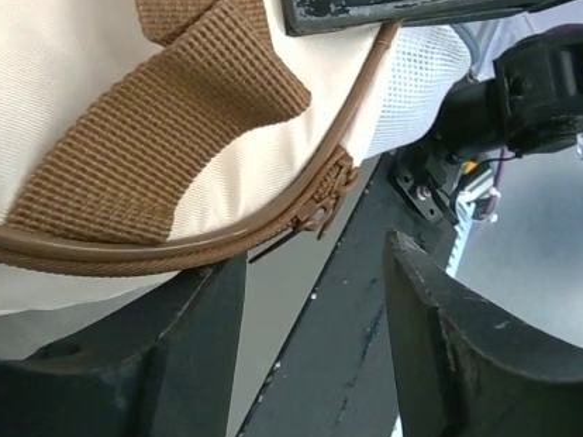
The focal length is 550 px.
Estimate the straight-line distance from the gripper tips to the brown strap seen at (109, 185). Report lengths in centimetres. A rough figure will do. Don't use digits.
six centimetres
Does the bag seen at (93, 117) lie left or right of the jaws?
left
i need the depth for the bag seen at (93, 117)
Report lengths in centimetres. A rough figure will do. Don't use digits.
ten centimetres
